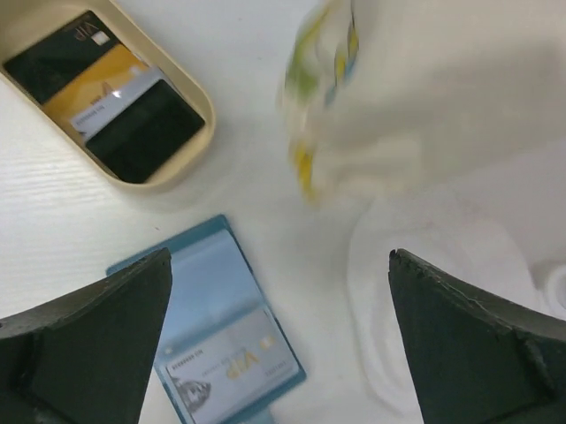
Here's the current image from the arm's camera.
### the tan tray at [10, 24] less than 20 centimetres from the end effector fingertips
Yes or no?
no

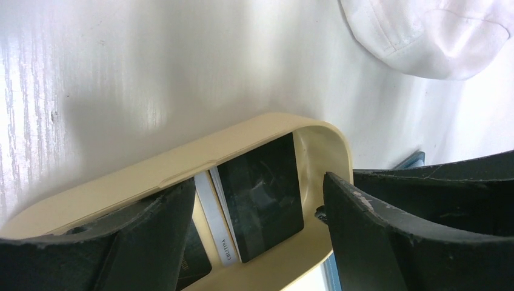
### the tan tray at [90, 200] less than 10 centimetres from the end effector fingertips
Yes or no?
yes

